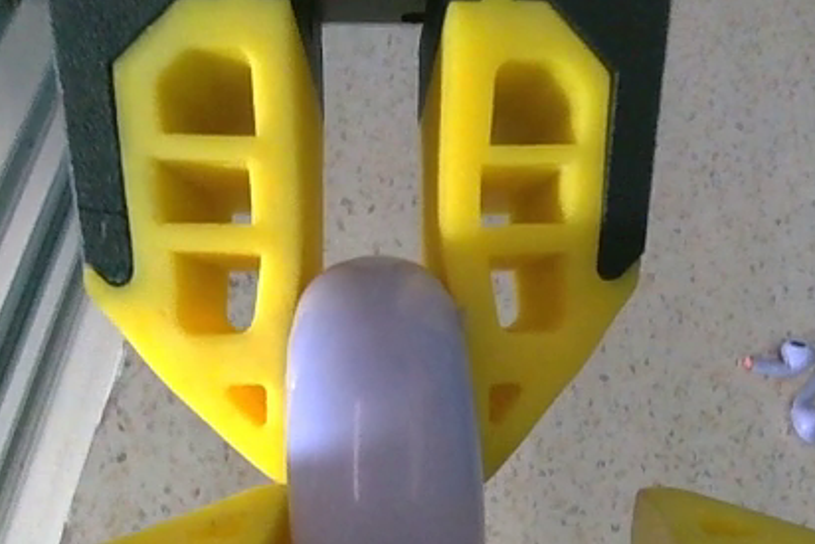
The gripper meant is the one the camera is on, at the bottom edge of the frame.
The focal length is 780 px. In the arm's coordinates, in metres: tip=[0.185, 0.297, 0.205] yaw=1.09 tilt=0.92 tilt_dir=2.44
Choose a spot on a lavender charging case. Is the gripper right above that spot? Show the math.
Lavender charging case: pixel (382, 471)
Where the gripper would land: (471, 527)
Error right in the picture ≈ -0.013 m
Error up in the picture ≈ 0.003 m
Picture right, in the arm's axes = (cos(yaw), sin(yaw)) = (cos(1.09), sin(1.09)) = (0.462, 0.887)
Picture up, in the arm's axes = (-sin(yaw), cos(yaw)) = (-0.887, 0.462)
Move = error right × picture right + error up × picture up = -0.013 × (0.462, 0.887) + 0.003 × (-0.887, 0.462) = (-0.009, -0.010) m
Goal = tip + move = (0.185, 0.297) + (-0.009, -0.010) = (0.176, 0.287) m
Distance to move = √((-0.009)² + (-0.010)²) = 0.013 m
Lined up (within 0.02 m)? 0.013 < 0.02, so yes
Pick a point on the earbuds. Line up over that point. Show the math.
Earbuds: pixel (808, 426)
Where the gripper would land: (471, 527)
Error right in the picture ≈ 0.203 m
Error up in the picture ≈ 0.056 m
Picture right, in the arm's axes = (cos(yaw), sin(yaw)) = (cos(1.09), sin(1.09)) = (0.462, 0.887)
Picture up, in the arm's axes = (-sin(yaw), cos(yaw)) = (-0.887, 0.462)
Move = error right × picture right + error up × picture up = 0.203 × (0.462, 0.887) + 0.056 × (-0.887, 0.462) = (0.044, 0.206) m
Goal = tip + move = (0.185, 0.297) + (0.044, 0.206) = (0.229, 0.503) m
Distance to move = √(0.044² + 0.206²) = 0.211 m
Lined up before moving (within 0.02 m)? 0.211 ≥ 0.02, so no
